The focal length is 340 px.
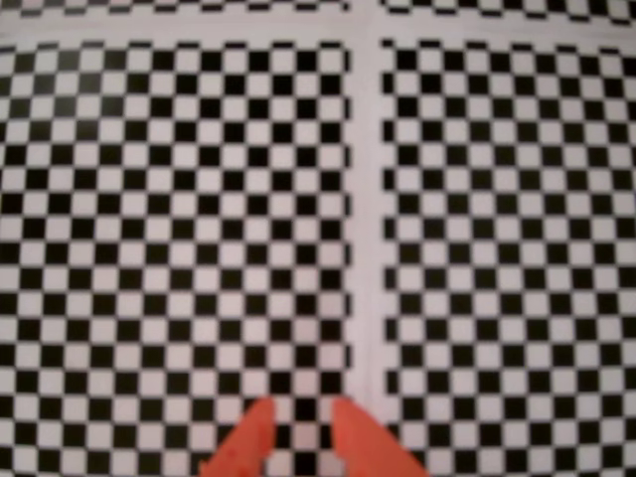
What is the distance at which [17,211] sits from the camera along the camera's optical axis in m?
0.09

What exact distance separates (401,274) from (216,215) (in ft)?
0.17

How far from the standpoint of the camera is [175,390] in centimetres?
8.8

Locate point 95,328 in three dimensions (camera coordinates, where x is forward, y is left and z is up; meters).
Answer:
(0.089, 0.056, -0.022)

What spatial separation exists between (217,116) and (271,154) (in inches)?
0.70

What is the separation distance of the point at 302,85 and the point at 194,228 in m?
0.05

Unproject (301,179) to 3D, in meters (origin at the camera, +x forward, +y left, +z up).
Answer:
(0.092, 0.004, 0.017)

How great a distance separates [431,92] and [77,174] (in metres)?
0.10

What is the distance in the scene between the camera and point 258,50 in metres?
0.09

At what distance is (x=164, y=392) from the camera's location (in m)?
0.09

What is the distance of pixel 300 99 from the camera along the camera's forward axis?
93mm

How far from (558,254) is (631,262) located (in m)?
0.02

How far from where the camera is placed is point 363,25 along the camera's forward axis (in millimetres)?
95

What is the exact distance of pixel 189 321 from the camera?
89 mm

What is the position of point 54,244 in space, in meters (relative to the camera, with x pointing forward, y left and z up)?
(0.090, 0.068, 0.000)

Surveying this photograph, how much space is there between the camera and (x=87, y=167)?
0.300 feet

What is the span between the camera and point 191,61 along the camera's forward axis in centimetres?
9.4

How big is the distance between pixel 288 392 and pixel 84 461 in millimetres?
54
